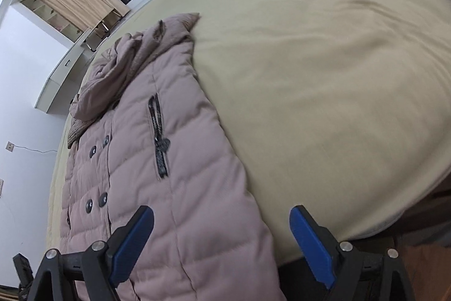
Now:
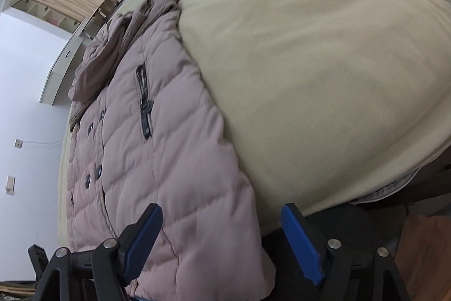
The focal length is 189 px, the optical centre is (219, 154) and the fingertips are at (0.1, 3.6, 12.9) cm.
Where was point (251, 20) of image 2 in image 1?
[272, 70]
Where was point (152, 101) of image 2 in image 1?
[168, 140]
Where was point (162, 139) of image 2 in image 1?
[181, 181]
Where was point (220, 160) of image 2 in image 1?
[245, 212]
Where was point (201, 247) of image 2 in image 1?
[223, 284]
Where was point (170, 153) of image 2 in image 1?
[192, 197]
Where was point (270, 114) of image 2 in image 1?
[289, 171]
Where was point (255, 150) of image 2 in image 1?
[275, 203]
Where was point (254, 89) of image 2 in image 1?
[275, 144]
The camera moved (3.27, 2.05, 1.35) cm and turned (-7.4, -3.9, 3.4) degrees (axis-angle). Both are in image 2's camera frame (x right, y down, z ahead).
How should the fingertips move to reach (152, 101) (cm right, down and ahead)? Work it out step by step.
Same point in image 1: (168, 140)
Lens distortion: too large to triangulate
Estimated depth: about 21.2 cm
Right of the camera: about -8.1 cm
Down from the camera: about -6.4 cm
Offset = (right, down, depth) - fingertips = (-8.1, -6.4, 21.2) - (0.1, 3.6, 12.9) = (-8.2, -10.0, 8.3) cm
Between the fingers? no
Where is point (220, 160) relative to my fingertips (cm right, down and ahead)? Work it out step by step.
Same point in image 1: (245, 212)
Lens distortion: small
Without the rotation = (245, 212) rotated by (7.4, 3.9, -3.4) degrees = (260, 185)
Shift in x = 260 - 220 = 40 px
Pixels from centre = 260 - 219 = 41 px
Depth = (focal length * move right - pixels from centre * move ahead) / shift = (189 * 3.27 - 41 * 1.35) / 40 = (618.03 - 55.35) / 40 = 562.68 / 40 = 14.1 cm
Right of the camera = (x - centre x) * depth / focal length = (220 - 219) * 14.1 / 189 = 0.1 cm
Down from the camera = (y - centre y) * depth / focal length = (160 - 154) * 14.1 / 189 = 0.4 cm
Offset = (right, down, depth) - fingertips = (0.1, 0.4, 14.1) - (0.1, 3.6, 12.9) = (0.0, -3.2, 1.2) cm
Between the fingers? no
